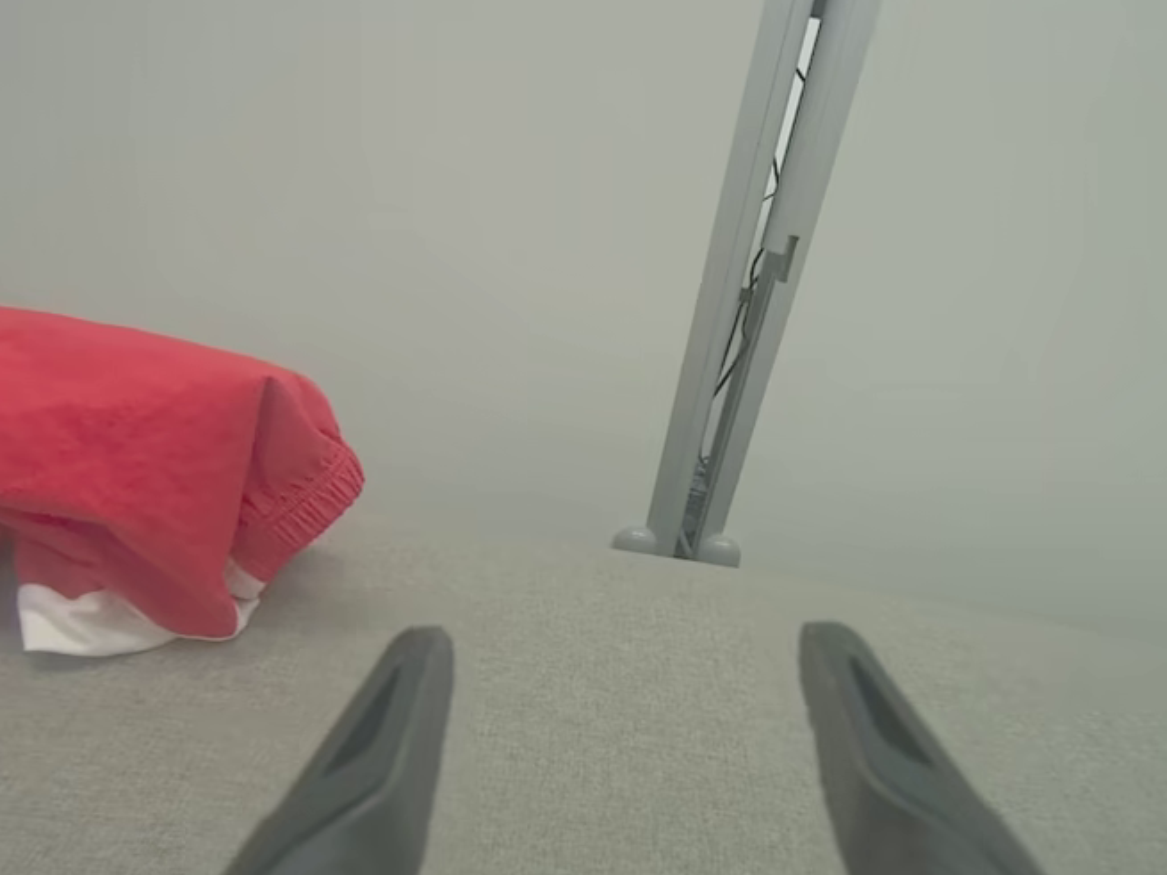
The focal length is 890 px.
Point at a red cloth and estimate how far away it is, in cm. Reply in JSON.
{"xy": [122, 448], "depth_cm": 28.1}
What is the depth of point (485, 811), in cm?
28.4
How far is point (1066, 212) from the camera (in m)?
0.656
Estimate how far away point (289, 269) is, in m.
0.671
